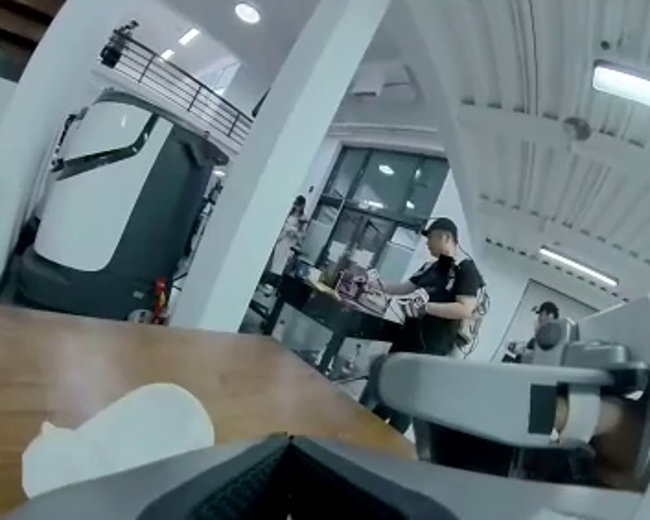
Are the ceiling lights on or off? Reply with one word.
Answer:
On
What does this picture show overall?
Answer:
A tilted view of a bright indoor workspace, with a wooden tabletop and grey robotic parts up close and people in dark caps further back.
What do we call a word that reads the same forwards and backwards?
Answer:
A palindrome
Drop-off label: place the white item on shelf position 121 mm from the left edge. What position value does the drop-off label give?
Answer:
121 mm
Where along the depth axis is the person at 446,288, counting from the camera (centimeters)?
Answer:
174.1 cm
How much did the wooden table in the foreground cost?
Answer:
I can't tell its price from a photo.
